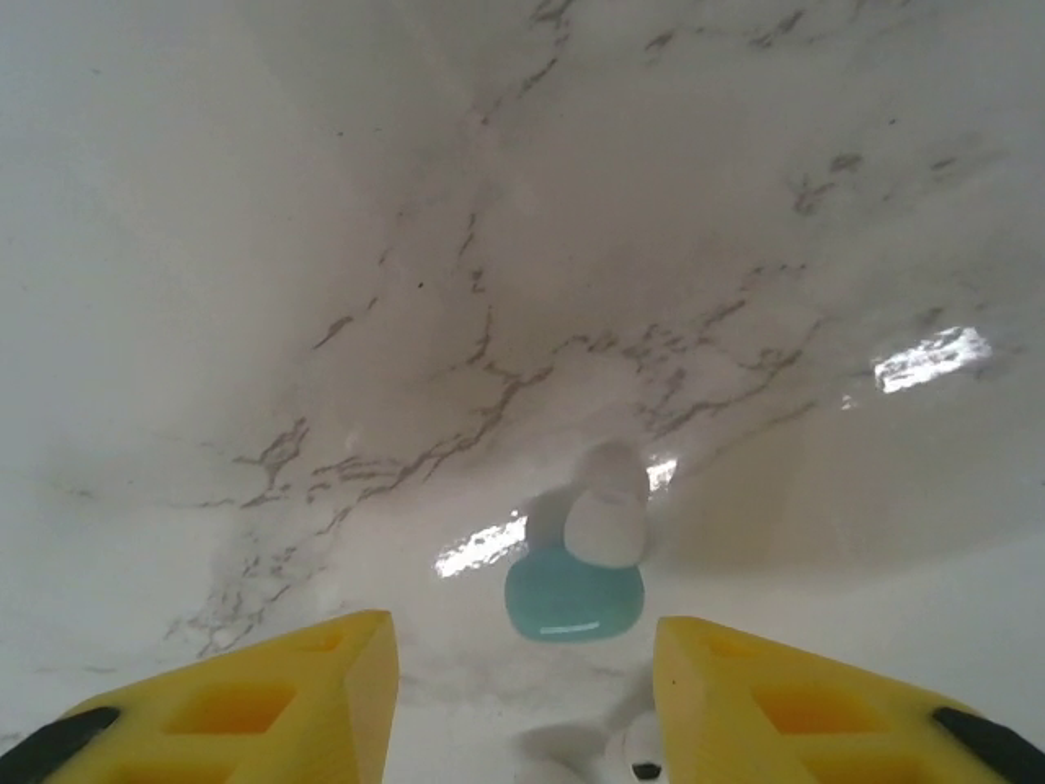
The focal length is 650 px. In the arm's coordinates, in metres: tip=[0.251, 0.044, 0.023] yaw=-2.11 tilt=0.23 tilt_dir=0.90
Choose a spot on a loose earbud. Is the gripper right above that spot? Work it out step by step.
Loose earbud: pixel (606, 528)
Going straight down, the gripper lands at: (534, 611)
Offset right in the image ≈ 0.009 m
Offset up in the image ≈ 0.011 m
Image right, in the arm's axes = (cos(yaw), sin(yaw)) = (cos(-2.11), sin(-2.11)) = (-0.513, -0.858)
Image up, in the arm's axes = (-sin(yaw), cos(yaw)) = (0.858, -0.513)
Move = offset right × image right + offset up × image up = 0.009 × (-0.513, -0.858) + 0.011 × (0.858, -0.513) = (0.005, -0.013) m
New position = tip + move = (0.251, 0.044) + (0.005, -0.013) = (0.256, 0.031) m
Length of the move = √(0.005² + (-0.013)²) = 0.014 m
Lined up (within 0.02 m)? 0.014 < 0.02, so yes
